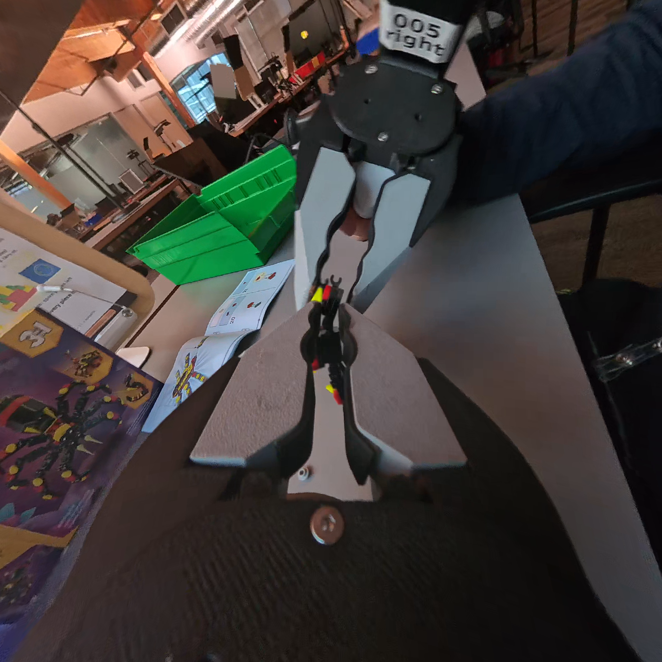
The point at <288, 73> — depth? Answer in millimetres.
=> 3804 mm
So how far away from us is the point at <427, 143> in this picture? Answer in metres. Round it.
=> 0.16 m
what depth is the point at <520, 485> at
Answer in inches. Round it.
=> 2 in
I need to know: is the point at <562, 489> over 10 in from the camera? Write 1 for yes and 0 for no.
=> 0
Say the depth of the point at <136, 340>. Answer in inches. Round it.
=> 19 in
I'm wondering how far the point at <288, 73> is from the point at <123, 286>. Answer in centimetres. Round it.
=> 488 cm
